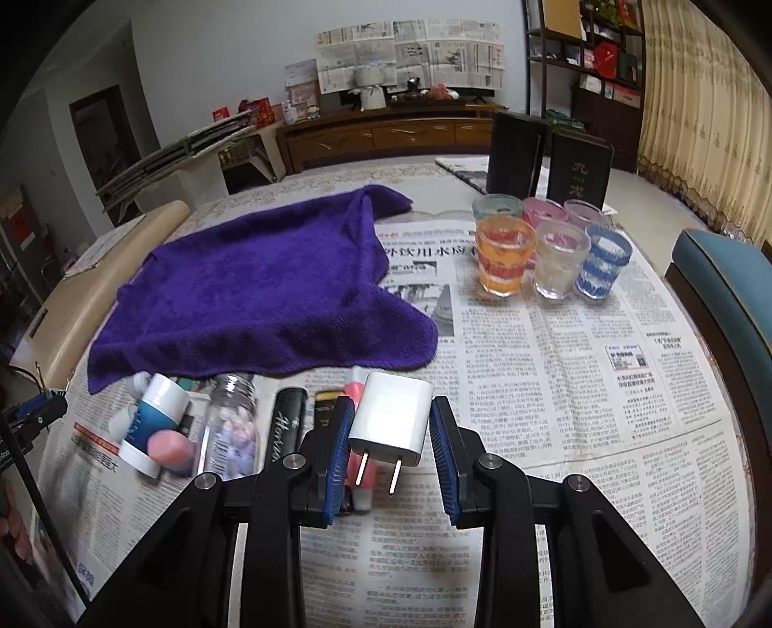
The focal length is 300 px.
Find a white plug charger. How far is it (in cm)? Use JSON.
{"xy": [392, 413], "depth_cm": 10.2}
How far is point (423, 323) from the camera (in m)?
0.20
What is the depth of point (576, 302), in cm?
22.2
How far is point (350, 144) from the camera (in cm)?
173.7
